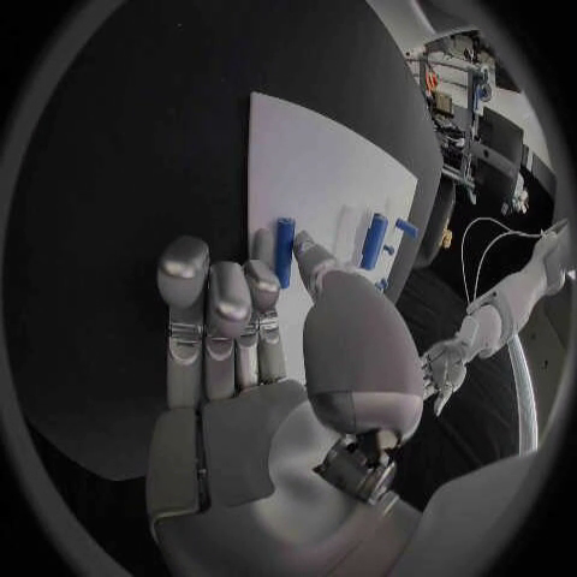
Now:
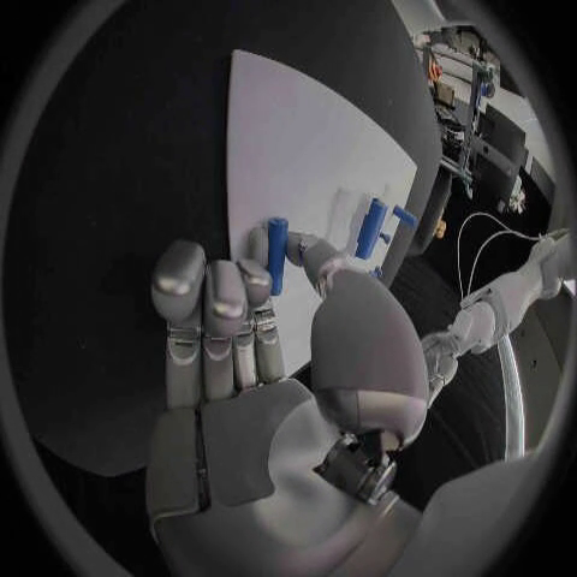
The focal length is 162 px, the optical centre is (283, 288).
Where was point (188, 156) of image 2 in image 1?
[217, 180]
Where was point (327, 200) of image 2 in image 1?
[333, 216]
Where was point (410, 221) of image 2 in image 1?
[412, 232]
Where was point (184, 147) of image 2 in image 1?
[214, 172]
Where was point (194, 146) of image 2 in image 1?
[222, 171]
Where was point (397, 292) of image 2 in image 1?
[405, 304]
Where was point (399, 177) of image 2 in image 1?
[400, 191]
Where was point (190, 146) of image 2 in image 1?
[219, 171]
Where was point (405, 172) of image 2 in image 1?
[406, 186]
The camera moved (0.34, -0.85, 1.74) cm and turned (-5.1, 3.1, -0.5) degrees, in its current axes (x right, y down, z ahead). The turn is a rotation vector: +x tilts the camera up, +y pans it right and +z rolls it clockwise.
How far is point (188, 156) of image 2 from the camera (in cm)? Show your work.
Match in image 1: (217, 180)
Lens distortion: too large to triangulate
Depth ~ 6.7 cm
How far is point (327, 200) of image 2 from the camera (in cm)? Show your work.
Match in image 1: (333, 216)
Lens distortion: too large to triangulate
Depth ~ 14.2 cm
